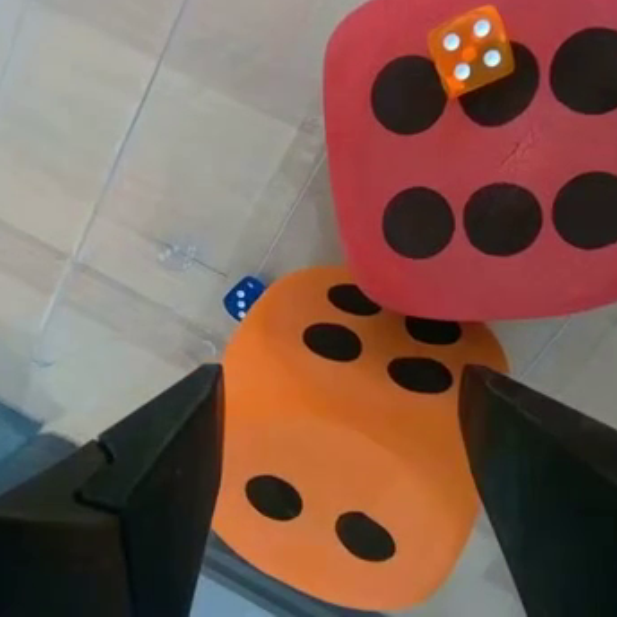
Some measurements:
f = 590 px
Input: Taking the top-left corner as the origin, which would have the maximum y pixel coordinate, the red die at (515,187) or the small orange translucent die at (470,51)?
Output: The red die.
Input: Relative to the small orange translucent die at (470,51), is steering to the left a move toward or away from it?
Output: Away from.
Input: If the robot collected items in top-down order as shown in the photo, which of the small orange translucent die at (470,51) or the red die at (515,187) would be collected earlier?
Output: The small orange translucent die.
